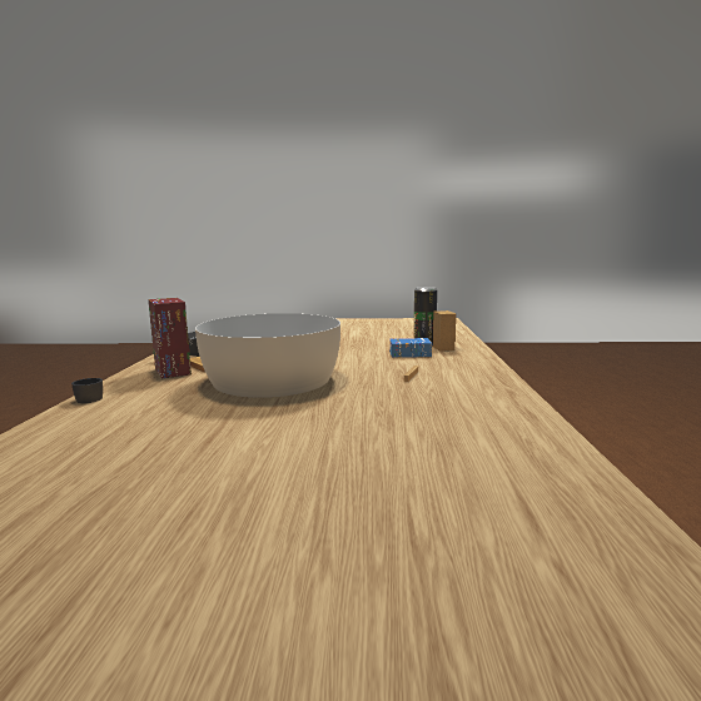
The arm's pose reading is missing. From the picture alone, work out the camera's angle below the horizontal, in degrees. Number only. 13
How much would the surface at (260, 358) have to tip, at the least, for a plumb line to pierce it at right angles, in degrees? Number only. 84
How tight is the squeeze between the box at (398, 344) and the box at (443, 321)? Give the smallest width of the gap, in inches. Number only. 1
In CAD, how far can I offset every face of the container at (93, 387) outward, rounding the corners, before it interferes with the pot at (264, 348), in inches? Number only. 6
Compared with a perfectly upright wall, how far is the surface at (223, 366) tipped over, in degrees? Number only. 11
